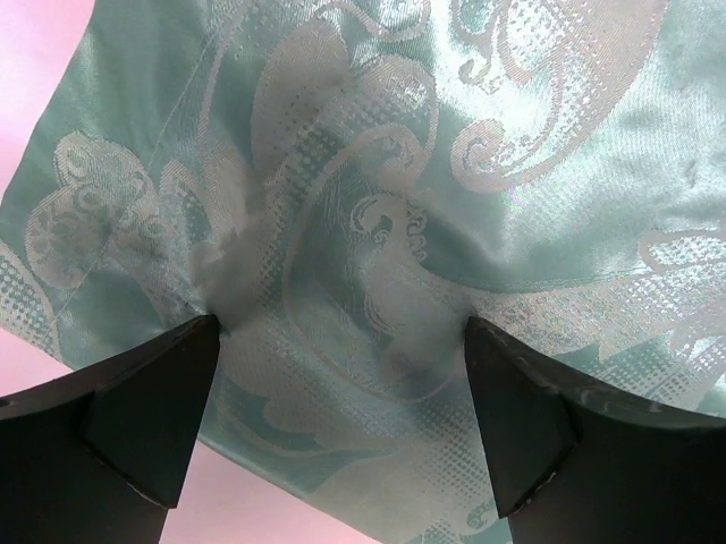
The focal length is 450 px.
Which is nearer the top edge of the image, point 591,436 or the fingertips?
The fingertips are closer to the top edge than point 591,436.
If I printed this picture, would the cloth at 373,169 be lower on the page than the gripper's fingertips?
No.
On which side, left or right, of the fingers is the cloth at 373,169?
From what I can see, right.
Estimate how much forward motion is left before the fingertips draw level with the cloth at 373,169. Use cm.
Approx. 2.0 cm.
